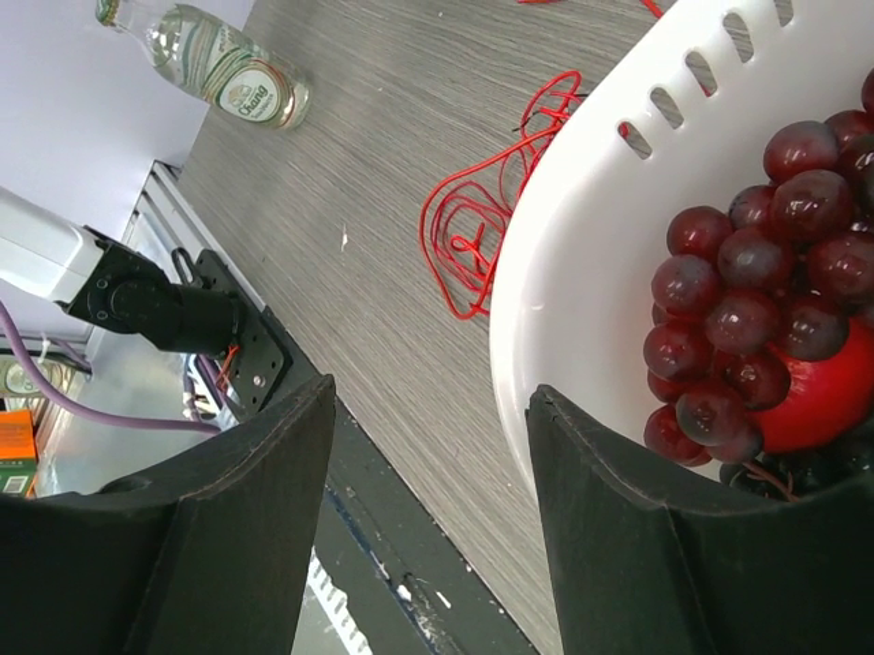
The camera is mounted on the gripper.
- If the camera panned left, would the white basket at x=583, y=244's distance from the centre of the view grow?
- yes
- From the wrist camera's view, which side of the small bottle at x=198, y=53 faces away from the gripper: right or left?
- left
- To bring the small bottle at x=198, y=53 and the gripper together by moving only the small bottle at x=198, y=53, which way should it go in the camera view: left or right?
- right
- If a printed copy of the photo were rotated by 180 degrees twice, where would the white basket at x=583, y=244 be, right or left?
- right
